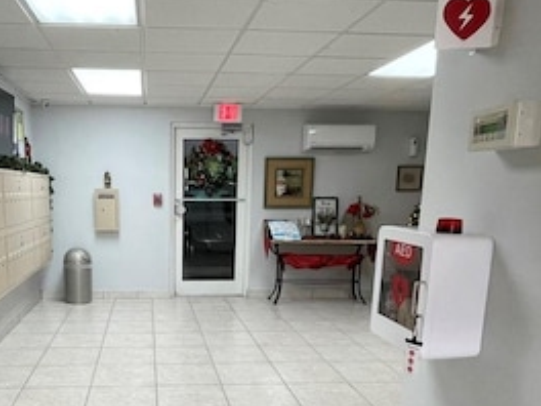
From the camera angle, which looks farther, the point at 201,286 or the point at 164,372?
the point at 201,286

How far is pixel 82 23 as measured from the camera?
3270mm

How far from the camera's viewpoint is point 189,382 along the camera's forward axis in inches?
140

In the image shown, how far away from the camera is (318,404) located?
332 cm

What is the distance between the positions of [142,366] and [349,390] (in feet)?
5.34

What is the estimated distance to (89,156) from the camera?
618 centimetres

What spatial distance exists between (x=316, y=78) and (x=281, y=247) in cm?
224

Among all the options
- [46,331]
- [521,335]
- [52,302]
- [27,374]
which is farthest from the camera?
[52,302]

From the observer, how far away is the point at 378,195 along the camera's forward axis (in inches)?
283

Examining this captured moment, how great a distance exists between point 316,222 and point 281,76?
2.46m

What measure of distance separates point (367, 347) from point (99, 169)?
3.83m

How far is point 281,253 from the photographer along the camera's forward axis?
6520 mm

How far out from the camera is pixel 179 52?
3999 mm

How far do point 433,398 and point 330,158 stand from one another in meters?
5.23

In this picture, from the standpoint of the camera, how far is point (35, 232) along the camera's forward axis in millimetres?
4822

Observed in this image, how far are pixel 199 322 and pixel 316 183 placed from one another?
8.54 ft

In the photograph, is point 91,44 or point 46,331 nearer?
point 91,44

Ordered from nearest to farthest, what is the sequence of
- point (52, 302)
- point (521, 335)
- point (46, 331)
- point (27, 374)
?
1. point (521, 335)
2. point (27, 374)
3. point (46, 331)
4. point (52, 302)

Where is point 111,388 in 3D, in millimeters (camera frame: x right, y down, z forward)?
(-1155, 1343, 3317)

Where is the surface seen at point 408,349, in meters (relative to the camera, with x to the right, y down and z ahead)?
(0.43, 0.49, 1.66)

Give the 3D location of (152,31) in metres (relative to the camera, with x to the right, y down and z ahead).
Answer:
(-0.81, -1.08, 3.49)

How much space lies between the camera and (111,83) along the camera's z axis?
5.04 m
